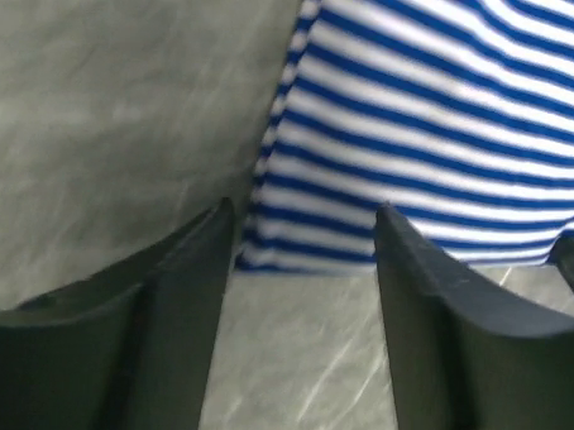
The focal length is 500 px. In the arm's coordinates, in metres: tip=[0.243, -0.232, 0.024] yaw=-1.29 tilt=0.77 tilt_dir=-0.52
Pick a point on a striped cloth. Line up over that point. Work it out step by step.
Striped cloth: pixel (506, 6)
Where the gripper would land: (290, 206)
Gap right in the picture ~ 0.077 m
Gap up in the picture ~ 0.057 m
Picture right, in the arm's axes = (cos(yaw), sin(yaw)) = (cos(-1.29), sin(-1.29)) = (0.277, -0.961)
Picture up, in the arm's axes = (-sin(yaw), cos(yaw)) = (0.961, 0.277)
Move = gap right * picture right + gap up * picture up = 0.077 * (0.277, -0.961) + 0.057 * (0.961, 0.277) = (0.076, -0.058) m
Goal = tip + move = (0.243, -0.232) + (0.076, -0.058) = (0.319, -0.290) m
Length of the move = sqrt(0.076**2 + (-0.058)**2) = 0.096 m
Lined up before moving (within 0.02 m)? 0.096 >= 0.02, so no
